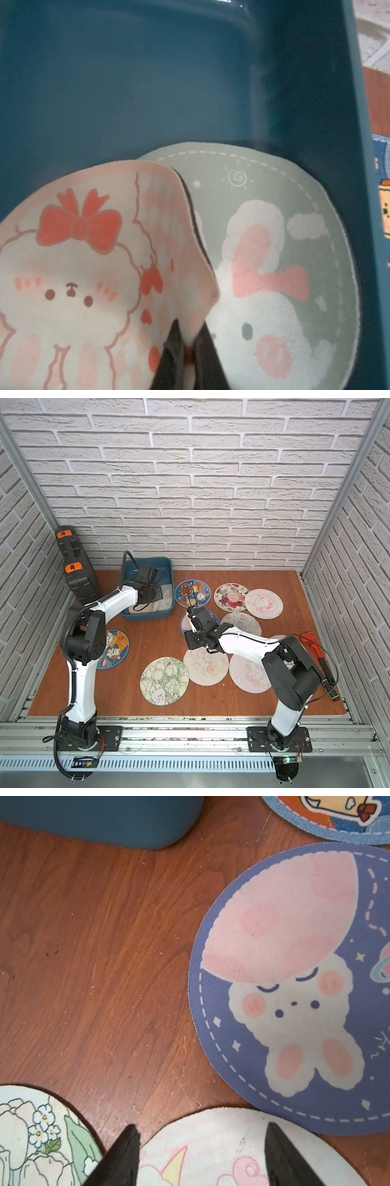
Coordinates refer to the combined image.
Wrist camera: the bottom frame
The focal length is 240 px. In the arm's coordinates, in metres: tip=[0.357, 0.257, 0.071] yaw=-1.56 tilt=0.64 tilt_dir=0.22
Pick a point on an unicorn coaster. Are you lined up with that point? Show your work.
Unicorn coaster: pixel (241, 1184)
Going straight down, the gripper lands at: (219, 1105)
Error right in the picture ≈ 0.014 m
Error up in the picture ≈ -0.042 m
Picture right, in the arm's axes = (cos(yaw), sin(yaw)) = (cos(-1.56), sin(-1.56)) = (0.011, -1.000)
Picture up, in the arm's axes = (-sin(yaw), cos(yaw)) = (1.000, 0.011)
Move = error right × picture right + error up × picture up = 0.014 × (0.011, -1.000) + (-0.042) × (1.000, 0.011) = (-0.042, -0.014) m
Target = tip + move = (0.357, 0.257) + (-0.042, -0.014) = (0.315, 0.243) m
Distance to move = √((-0.042)² + (-0.014)²) = 0.044 m
Lined up (within 0.02 m)? 0.044 ≥ 0.02, so no
